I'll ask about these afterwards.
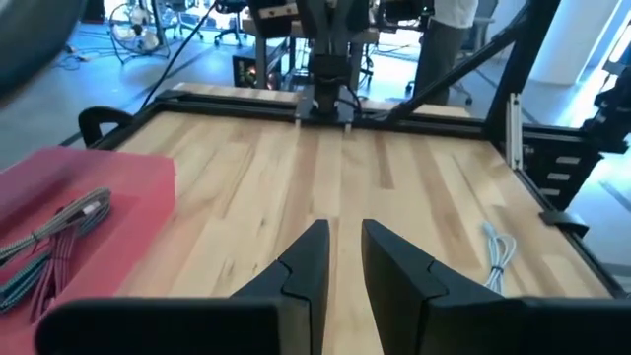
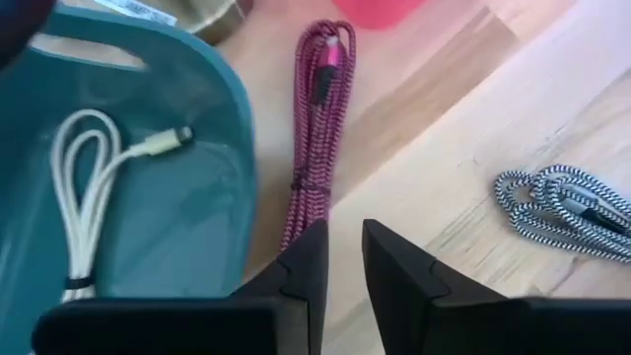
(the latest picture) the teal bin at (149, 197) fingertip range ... 112 mm
